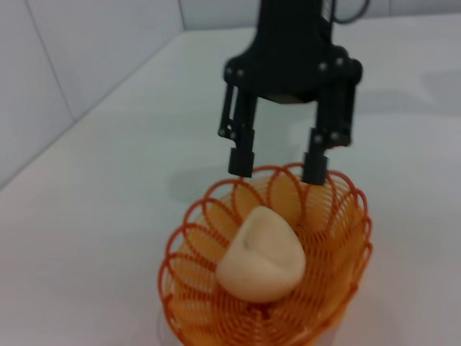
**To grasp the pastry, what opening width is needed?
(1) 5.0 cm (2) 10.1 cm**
(1) 5.0 cm

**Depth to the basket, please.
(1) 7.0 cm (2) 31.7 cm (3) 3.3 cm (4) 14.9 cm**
(2) 31.7 cm

